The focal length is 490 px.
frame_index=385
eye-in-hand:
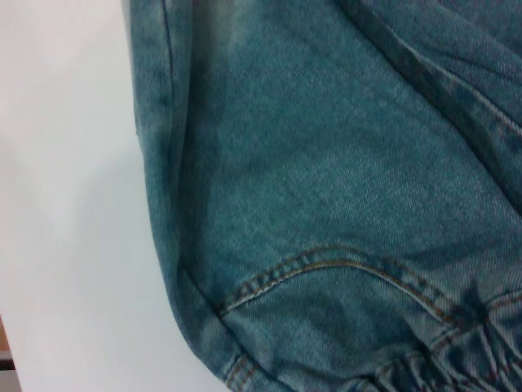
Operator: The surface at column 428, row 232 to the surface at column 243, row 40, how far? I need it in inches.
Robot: About 5.9 inches, straight-line.
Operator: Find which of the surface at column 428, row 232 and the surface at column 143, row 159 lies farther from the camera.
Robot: I'd go with the surface at column 143, row 159.
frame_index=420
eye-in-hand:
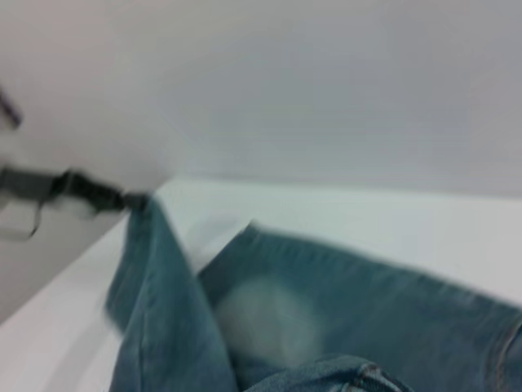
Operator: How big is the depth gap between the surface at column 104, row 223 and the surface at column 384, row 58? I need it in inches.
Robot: Approximately 31.2 inches.
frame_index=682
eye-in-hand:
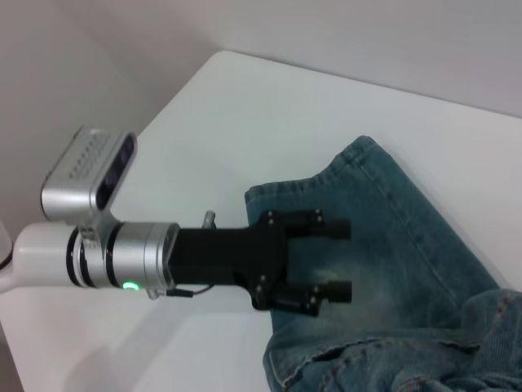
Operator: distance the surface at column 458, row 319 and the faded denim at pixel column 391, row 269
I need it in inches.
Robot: About 3.1 inches, straight-line.
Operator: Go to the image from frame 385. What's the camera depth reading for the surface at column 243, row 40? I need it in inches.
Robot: I'd say 11.4 inches.
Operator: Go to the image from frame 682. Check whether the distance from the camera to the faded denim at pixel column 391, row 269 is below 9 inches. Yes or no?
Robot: no
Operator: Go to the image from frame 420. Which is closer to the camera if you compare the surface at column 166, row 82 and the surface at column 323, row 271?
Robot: The surface at column 323, row 271 is closer.
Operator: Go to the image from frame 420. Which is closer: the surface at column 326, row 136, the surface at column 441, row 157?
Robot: Looks like the surface at column 441, row 157.
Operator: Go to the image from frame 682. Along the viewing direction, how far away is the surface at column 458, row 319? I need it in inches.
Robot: The camera is 16.2 inches from the surface at column 458, row 319.
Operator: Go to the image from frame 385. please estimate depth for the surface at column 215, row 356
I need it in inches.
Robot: About 10.9 inches.
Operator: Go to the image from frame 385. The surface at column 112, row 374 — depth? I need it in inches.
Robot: Looks like 11.8 inches.
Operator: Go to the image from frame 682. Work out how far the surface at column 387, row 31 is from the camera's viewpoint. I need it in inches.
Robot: That's 19.2 inches.
